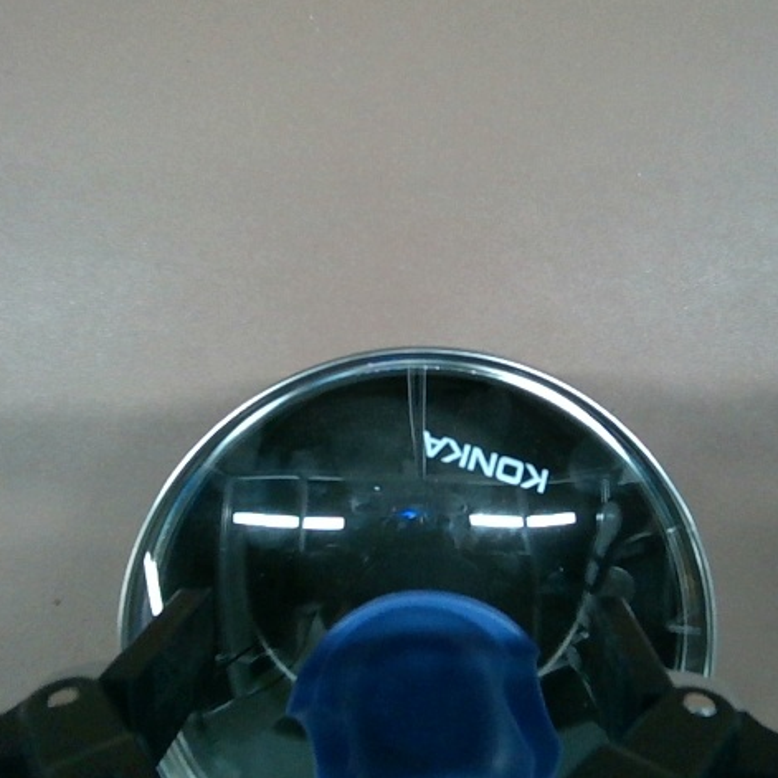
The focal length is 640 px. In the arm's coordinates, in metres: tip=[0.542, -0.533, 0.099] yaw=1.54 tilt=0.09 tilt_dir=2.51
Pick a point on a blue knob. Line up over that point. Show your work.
Blue knob: pixel (422, 689)
Going straight down, the gripper lands at: (402, 632)
Gap right in the image ≈ 0.004 m
Gap up in the image ≈ -0.004 m
Image right, in the arm's axes = (cos(yaw), sin(yaw)) = (cos(1.54), sin(1.54)) = (0.031, 1.000)
Image up, in the arm's axes = (-sin(yaw), cos(yaw)) = (-1.000, 0.031)
Move = gap right × image right + gap up × image up = 0.004 × (0.031, 1.000) + (-0.004) × (-1.000, 0.031) = (0.004, 0.004) m
Goal = tip + move = (0.542, -0.533) + (0.004, 0.004) = (0.546, -0.529) m
Distance to move = √(0.004² + 0.004²) = 0.006 m
Lined up before the move (within 0.02 m)? 0.006 < 0.02, so yes
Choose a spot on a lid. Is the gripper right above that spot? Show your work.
Lid: pixel (384, 473)
Going straight down, the gripper lands at: (402, 632)
Gap right in the image ≈ -0.005 m
Gap up in the image ≈ 0.038 m
Image right, in the arm's axes = (cos(yaw), sin(yaw)) = (cos(1.54), sin(1.54)) = (0.031, 1.000)
Image up, in the arm's axes = (-sin(yaw), cos(yaw)) = (-1.000, 0.031)
Move = gap right × image right + gap up × image up = -0.005 × (0.031, 1.000) + 0.038 × (-1.000, 0.031) = (-0.038, -0.004) m
Goal = tip + move = (0.542, -0.533) + (-0.038, -0.004) = (0.504, -0.537) m
Distance to move = √((-0.038)² + (-0.004)²) = 0.038 m
Lined up (within 0.02 m)? 0.038 ≥ 0.02, so no
